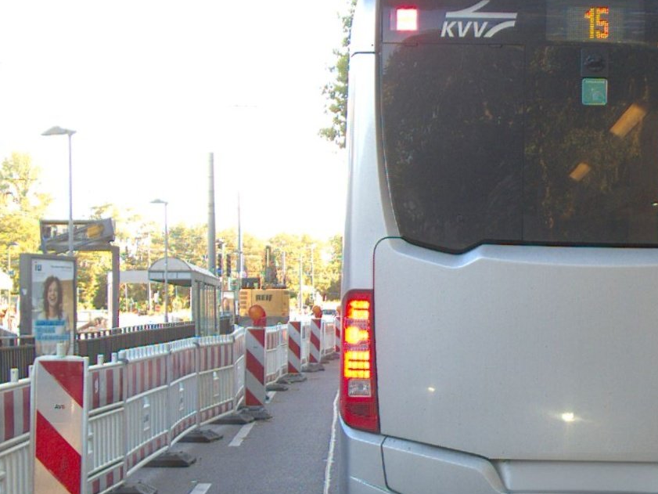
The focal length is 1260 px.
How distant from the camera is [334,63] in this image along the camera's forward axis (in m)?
48.4

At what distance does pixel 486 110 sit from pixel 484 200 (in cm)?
42

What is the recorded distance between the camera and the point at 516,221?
616 centimetres

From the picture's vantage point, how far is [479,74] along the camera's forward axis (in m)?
6.27

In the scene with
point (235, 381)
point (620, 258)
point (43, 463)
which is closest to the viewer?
point (620, 258)

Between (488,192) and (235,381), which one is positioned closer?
(488,192)

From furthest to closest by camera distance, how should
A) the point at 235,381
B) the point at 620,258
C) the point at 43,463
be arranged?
1. the point at 235,381
2. the point at 43,463
3. the point at 620,258

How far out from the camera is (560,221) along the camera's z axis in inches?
245

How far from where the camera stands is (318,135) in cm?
4397

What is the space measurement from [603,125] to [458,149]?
726mm

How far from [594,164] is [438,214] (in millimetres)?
816

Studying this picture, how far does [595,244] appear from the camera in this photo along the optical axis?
619 cm

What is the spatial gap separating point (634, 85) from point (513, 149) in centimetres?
67

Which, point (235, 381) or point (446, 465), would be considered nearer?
point (446, 465)

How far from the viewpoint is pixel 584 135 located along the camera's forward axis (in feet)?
20.3

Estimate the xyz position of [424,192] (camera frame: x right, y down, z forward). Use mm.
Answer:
(476, -256, 6306)

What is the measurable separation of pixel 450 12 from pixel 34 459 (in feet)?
10.6

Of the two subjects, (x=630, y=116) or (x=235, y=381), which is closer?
(x=630, y=116)

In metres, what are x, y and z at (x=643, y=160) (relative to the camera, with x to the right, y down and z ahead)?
(1.56, -0.41, 6.16)

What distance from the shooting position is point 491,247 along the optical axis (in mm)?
6157

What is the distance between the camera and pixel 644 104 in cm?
616

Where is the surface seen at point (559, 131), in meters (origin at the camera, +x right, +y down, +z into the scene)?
(1.15, -0.56, 6.26)

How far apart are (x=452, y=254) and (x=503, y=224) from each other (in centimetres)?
66
